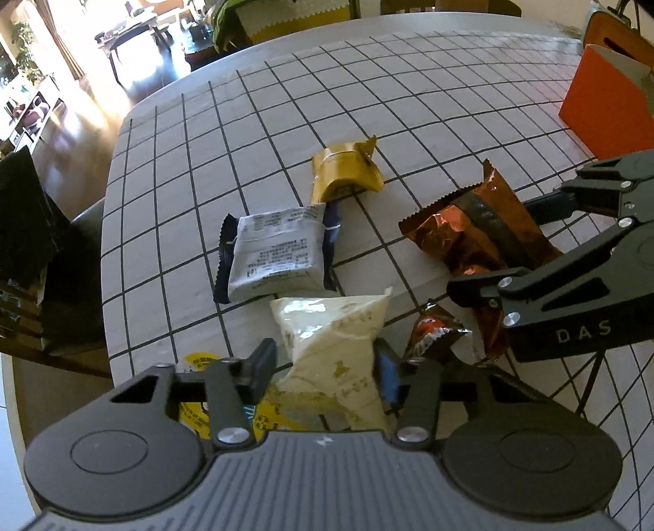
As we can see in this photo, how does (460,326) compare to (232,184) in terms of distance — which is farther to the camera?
(232,184)

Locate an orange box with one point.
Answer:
(605, 110)

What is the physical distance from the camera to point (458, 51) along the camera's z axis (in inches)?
12.46

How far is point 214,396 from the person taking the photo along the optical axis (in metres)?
0.074

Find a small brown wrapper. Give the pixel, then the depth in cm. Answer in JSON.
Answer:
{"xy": [433, 331], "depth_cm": 13.2}

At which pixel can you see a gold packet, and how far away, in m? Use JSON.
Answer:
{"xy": [343, 175], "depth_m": 0.197}

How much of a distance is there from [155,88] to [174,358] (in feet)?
8.629

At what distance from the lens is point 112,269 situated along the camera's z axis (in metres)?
0.217

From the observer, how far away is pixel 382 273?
0.193 meters

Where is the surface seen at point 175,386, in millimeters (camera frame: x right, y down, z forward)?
(-44, 34, 79)

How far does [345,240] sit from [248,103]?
0.202 m

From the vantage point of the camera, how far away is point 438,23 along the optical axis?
1.201 ft

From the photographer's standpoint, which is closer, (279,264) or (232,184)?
(279,264)

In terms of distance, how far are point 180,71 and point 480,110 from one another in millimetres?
2628

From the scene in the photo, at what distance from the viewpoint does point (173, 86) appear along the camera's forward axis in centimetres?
33.6

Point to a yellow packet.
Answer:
(200, 364)

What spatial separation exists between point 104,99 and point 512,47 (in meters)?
3.246

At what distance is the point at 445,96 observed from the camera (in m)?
0.268

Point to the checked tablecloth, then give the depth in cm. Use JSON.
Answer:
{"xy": [408, 81], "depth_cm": 28.1}

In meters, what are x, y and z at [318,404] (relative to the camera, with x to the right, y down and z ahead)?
(-0.002, 0.058, 0.124)

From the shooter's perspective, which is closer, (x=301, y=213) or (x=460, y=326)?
(x=460, y=326)

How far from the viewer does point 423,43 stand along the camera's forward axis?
32.7cm

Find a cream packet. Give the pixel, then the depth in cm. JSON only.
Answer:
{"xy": [327, 347], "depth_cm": 12.5}
